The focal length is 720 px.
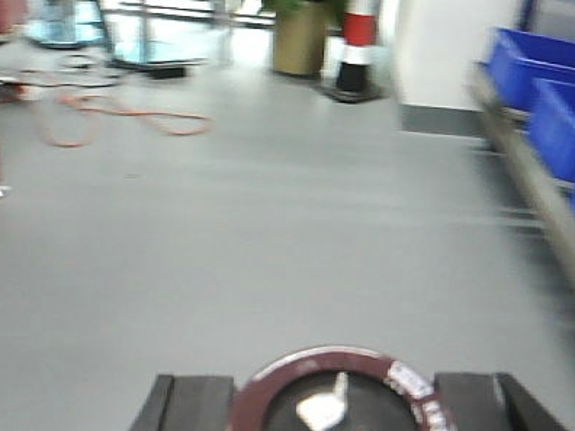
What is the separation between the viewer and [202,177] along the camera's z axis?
2.347 metres

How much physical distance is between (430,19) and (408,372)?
2.661 meters

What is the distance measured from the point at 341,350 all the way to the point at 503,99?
7.439ft

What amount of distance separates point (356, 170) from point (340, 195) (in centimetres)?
19.0

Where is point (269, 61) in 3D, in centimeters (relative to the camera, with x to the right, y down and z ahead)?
(-7.9, -68.7, 327.0)

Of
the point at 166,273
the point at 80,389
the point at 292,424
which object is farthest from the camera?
the point at 166,273

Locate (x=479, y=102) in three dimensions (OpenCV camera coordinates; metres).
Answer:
(0.642, -0.379, 2.403)

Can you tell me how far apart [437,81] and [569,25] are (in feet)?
1.718

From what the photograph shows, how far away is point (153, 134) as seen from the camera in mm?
2570

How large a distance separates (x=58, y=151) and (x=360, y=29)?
1288mm

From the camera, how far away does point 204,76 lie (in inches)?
120.69

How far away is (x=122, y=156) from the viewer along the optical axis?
7.908ft

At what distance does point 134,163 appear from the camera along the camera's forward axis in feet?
7.805

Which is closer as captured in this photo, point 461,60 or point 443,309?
point 443,309

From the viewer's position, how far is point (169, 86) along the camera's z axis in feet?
9.601

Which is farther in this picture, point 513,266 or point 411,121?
point 411,121

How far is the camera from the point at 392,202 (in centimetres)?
232.4

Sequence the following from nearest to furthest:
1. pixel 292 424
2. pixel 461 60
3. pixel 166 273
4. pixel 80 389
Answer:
1. pixel 292 424
2. pixel 80 389
3. pixel 166 273
4. pixel 461 60

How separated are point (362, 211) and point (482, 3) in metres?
0.926

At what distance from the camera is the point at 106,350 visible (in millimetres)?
1656

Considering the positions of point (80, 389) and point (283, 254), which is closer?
point (80, 389)

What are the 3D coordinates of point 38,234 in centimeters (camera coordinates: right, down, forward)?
(-66.7, 5.2, 200.7)

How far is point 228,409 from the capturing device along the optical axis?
0.107 meters
